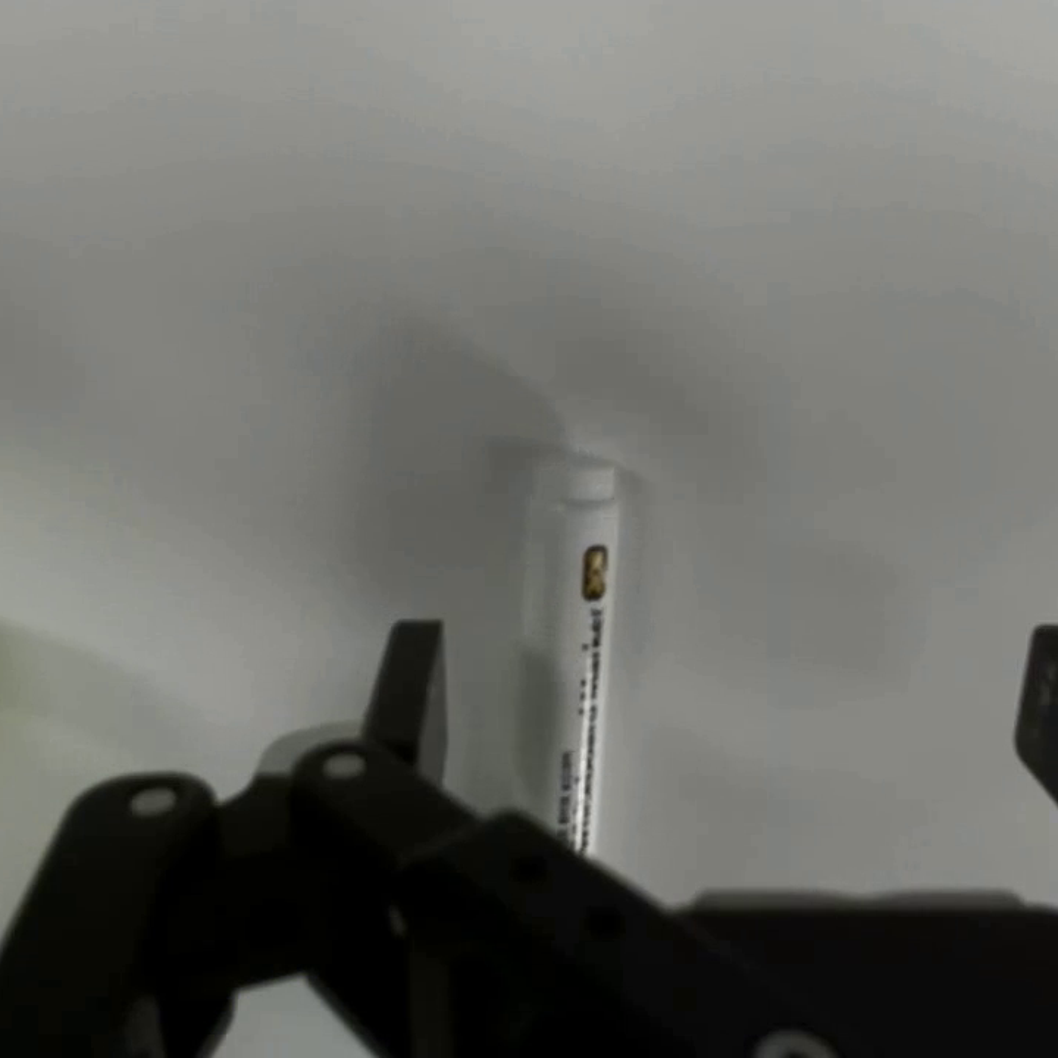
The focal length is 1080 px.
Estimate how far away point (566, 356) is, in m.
0.172
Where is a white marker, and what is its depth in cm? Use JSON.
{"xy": [573, 556], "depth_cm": 16.9}
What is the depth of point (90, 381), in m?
0.179
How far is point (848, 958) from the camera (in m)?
0.091
